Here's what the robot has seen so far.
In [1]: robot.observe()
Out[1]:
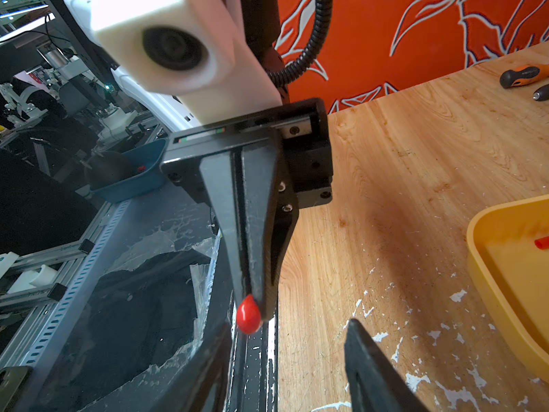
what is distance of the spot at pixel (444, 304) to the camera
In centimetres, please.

26.6cm

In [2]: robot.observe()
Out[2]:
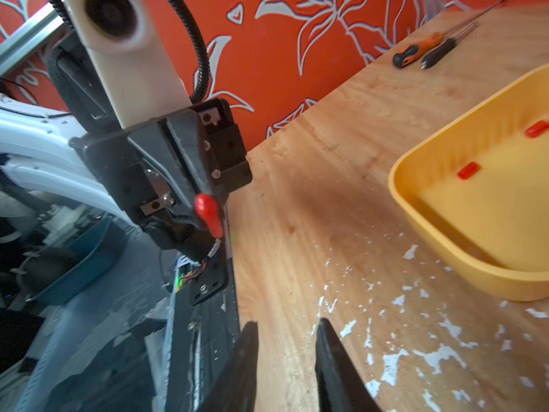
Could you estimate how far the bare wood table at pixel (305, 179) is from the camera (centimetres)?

44.5cm

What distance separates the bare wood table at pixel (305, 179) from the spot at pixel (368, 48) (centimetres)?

47.5cm

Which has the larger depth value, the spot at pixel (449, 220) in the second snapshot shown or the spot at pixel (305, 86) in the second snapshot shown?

the spot at pixel (305, 86) in the second snapshot shown

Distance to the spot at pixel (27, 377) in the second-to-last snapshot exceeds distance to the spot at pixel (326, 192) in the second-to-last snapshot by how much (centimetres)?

27.4cm

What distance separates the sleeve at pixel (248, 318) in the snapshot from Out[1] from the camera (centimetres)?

9.7cm

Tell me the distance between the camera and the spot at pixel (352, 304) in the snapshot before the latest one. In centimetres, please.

30.6cm

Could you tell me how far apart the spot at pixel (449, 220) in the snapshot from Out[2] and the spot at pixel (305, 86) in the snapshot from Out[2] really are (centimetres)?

54.2cm

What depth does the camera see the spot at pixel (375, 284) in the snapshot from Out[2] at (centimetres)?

25.5cm

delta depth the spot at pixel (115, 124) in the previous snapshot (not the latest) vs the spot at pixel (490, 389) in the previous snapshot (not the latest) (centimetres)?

95.9cm

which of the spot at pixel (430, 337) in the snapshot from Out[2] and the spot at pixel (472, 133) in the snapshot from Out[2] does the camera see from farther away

the spot at pixel (472, 133) in the snapshot from Out[2]

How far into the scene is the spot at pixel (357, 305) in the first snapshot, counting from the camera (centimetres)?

30.3cm

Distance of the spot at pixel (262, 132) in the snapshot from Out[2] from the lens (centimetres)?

70.1cm

